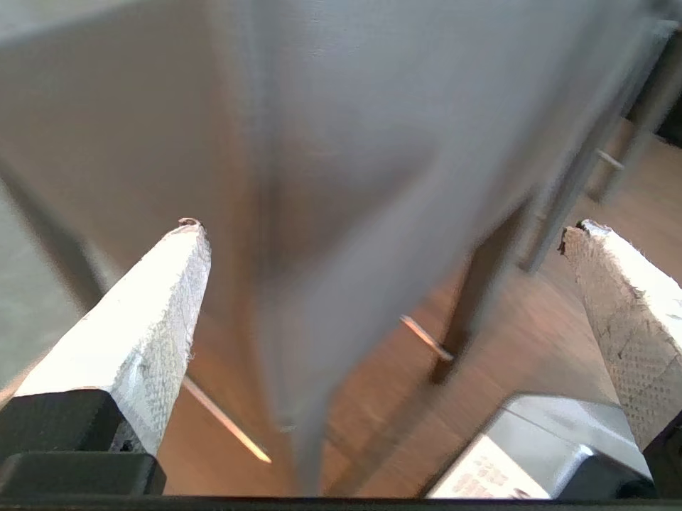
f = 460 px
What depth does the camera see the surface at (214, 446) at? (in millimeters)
740 mm

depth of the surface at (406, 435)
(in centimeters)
78.6 cm

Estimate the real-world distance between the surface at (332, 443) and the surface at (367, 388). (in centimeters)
11.6 cm

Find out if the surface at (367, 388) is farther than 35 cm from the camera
Yes

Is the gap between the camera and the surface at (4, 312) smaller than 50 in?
Yes

